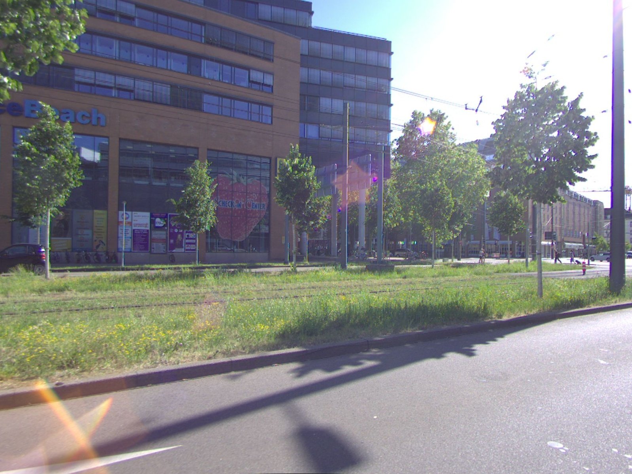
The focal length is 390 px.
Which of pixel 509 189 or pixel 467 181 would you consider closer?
pixel 509 189

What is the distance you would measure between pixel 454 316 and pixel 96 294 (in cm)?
974

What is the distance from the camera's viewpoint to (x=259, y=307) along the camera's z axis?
853 cm

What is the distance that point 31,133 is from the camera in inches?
550

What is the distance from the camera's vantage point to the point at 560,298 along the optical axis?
938cm

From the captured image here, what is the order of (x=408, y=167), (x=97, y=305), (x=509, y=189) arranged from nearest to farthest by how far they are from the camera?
1. (x=97, y=305)
2. (x=509, y=189)
3. (x=408, y=167)

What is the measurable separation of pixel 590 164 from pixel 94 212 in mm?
34127

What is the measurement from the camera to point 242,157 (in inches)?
1569

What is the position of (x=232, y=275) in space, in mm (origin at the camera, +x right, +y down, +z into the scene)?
(-3500, 1558, 16062)

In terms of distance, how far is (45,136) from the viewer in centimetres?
1443

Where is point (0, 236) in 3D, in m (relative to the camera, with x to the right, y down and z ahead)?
(-24.62, -0.02, 29.34)

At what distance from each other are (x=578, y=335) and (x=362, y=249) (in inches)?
1429

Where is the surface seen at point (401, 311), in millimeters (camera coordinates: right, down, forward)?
(1568, 1308, 7212)

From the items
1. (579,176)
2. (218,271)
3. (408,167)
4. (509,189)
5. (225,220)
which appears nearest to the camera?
(579,176)

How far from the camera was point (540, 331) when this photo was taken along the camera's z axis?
673 cm

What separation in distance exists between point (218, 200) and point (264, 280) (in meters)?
23.2

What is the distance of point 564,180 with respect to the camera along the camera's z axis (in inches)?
403

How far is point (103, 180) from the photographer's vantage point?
107ft

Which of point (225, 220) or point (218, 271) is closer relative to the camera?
point (218, 271)

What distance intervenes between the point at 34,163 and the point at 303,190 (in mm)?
11624

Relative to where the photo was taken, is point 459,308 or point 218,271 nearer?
point 459,308

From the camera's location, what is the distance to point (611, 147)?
12.1 meters

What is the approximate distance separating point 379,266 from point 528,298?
1480cm
